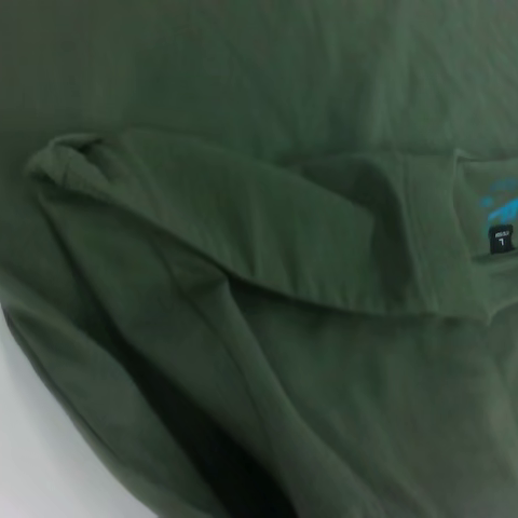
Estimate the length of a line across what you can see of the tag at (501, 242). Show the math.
True size ≈ 1.6 cm
Opposite edges: (500, 224), (503, 253)
Size in the image = √((503 - 500)² + (253 - 224)²) = 29 px
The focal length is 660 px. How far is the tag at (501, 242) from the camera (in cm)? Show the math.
Distance from the camera = focal length × true size / size in the image = 660 × 1.6 / 29 = 36.4 cm
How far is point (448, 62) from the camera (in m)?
0.39
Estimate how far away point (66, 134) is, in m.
0.25
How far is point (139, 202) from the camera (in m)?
0.25
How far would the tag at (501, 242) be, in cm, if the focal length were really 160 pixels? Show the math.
Distance from the camera = focal length × true size / size in the image = 160 × 1.6 / 29 = 8.8 cm
